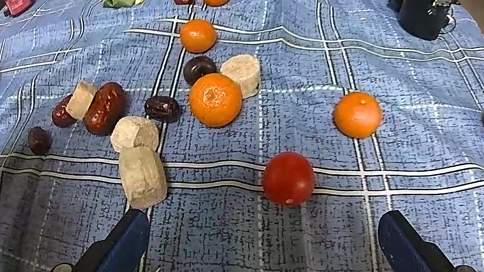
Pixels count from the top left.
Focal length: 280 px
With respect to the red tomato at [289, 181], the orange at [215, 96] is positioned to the left in the frame.
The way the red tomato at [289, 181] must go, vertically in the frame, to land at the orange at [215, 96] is up.
